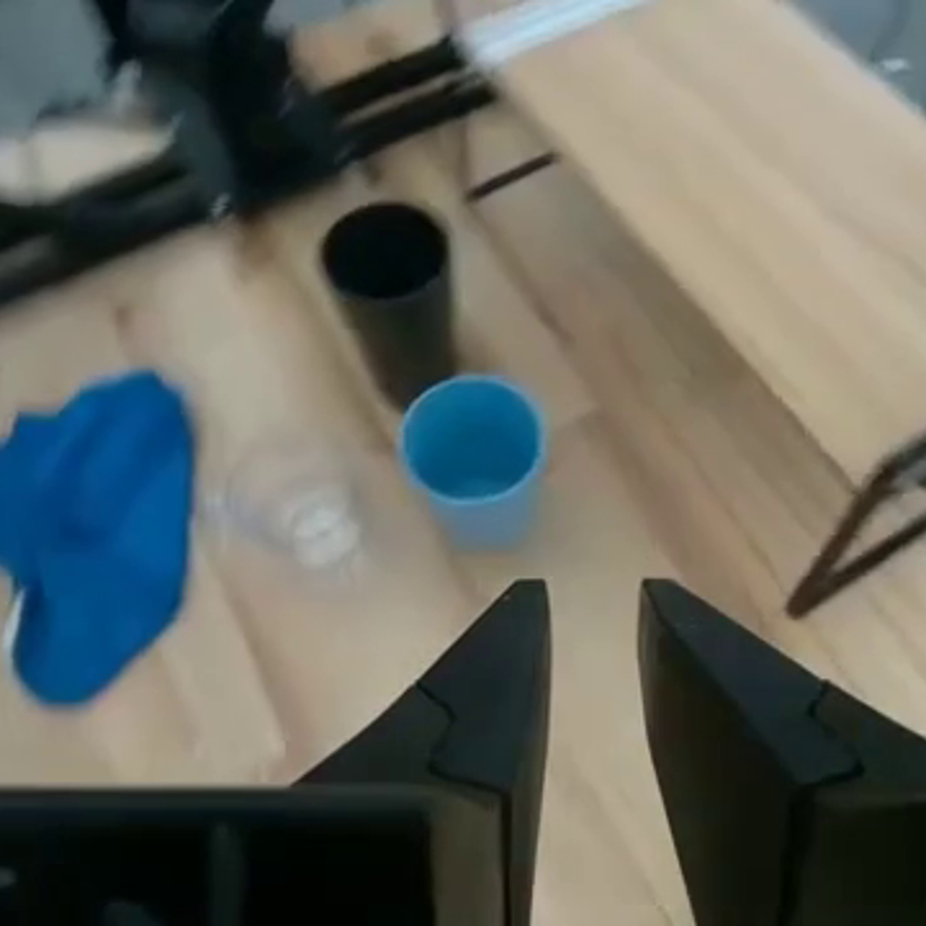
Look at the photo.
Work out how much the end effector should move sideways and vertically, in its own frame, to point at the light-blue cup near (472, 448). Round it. Move the gripper 5cm to the left and 11cm down.
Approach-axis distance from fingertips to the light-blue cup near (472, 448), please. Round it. The light-blue cup near (472, 448): 39cm.
